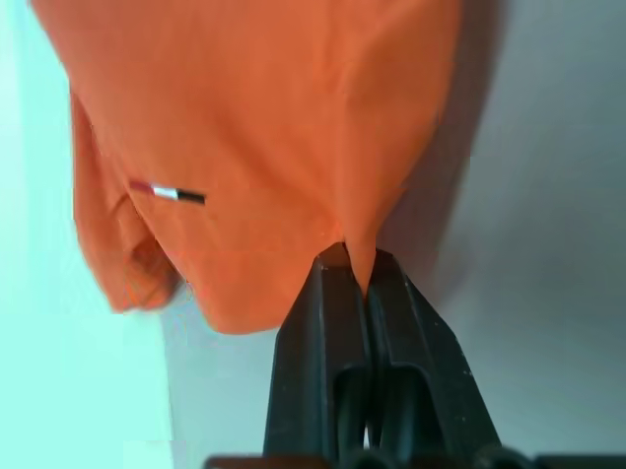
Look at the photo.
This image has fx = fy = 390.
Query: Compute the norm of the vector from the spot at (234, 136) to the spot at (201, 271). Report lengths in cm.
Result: About 6 cm, straight-line.
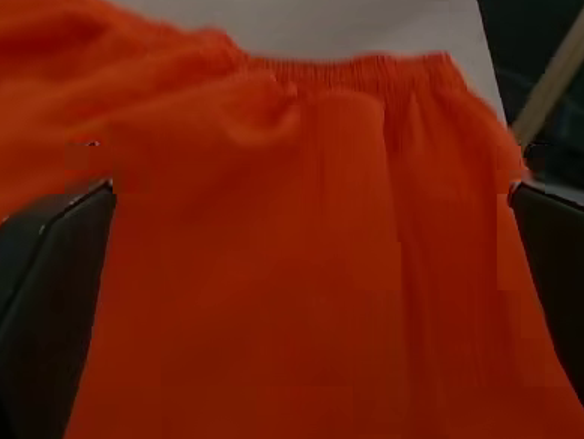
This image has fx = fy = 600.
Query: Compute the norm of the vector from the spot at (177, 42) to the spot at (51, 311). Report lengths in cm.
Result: About 21 cm, straight-line.
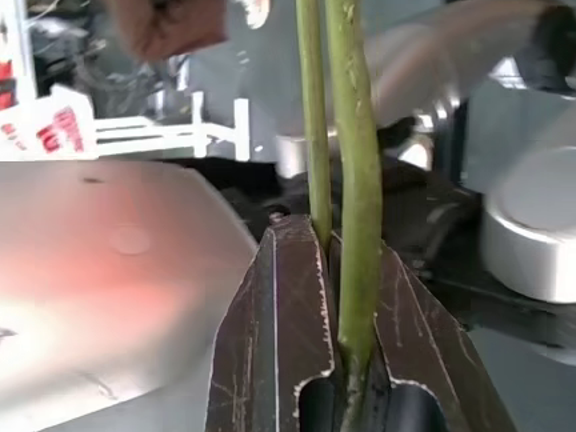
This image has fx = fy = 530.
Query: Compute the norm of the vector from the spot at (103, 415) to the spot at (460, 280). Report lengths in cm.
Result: About 19 cm, straight-line.
